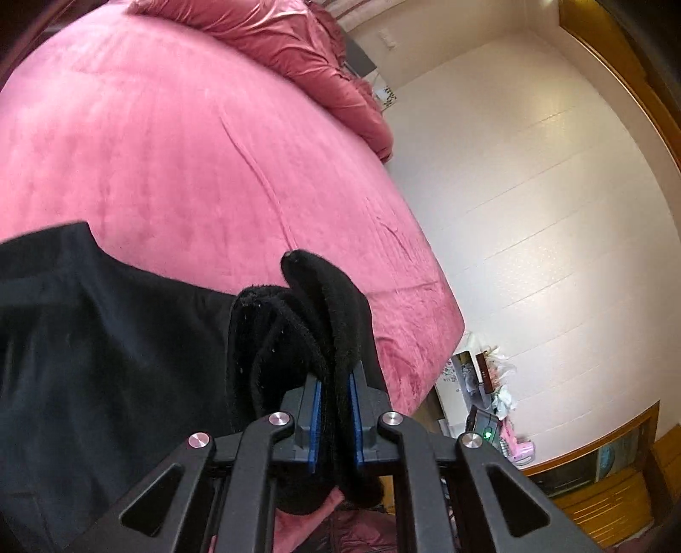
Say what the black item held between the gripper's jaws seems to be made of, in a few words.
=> Soft, fuzzy fabric
Tell me how far into the scene the white wall near (532, 213) sits, measured from the camera. Answer in m. Leave out the unit.
=> 1.443
How far off is the spot near (324, 306) from whoever took this picture? Answer in m. Leave out the unit.
=> 0.119
How far away from the viewer does the pink bed near (170, 149) sit? Answer in m. Leave out the unit.
=> 0.239
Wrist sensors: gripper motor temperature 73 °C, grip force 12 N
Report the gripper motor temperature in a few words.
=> 73 °C
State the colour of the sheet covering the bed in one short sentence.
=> The sheet is pink.
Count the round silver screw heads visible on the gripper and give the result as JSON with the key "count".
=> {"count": 4}
